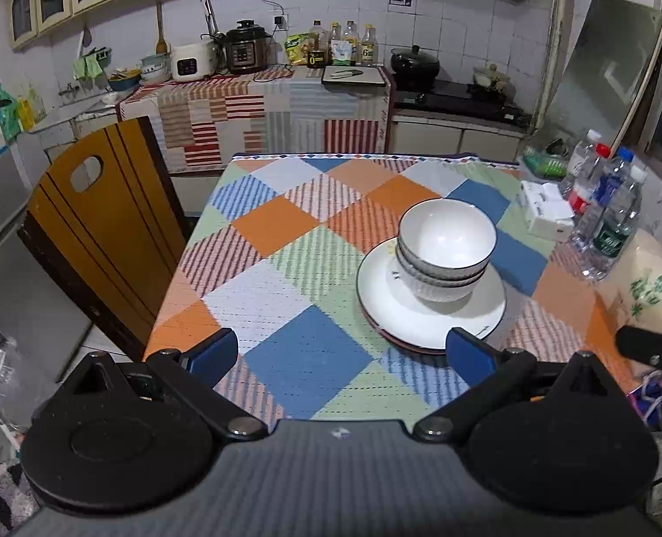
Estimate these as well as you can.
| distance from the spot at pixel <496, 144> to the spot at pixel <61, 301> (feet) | 7 |
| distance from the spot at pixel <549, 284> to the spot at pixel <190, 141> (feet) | 5 |
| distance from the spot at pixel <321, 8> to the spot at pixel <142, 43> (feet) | 3 |
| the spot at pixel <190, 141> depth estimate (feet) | 5 |
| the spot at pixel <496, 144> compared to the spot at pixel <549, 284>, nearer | spot at pixel <549, 284> |
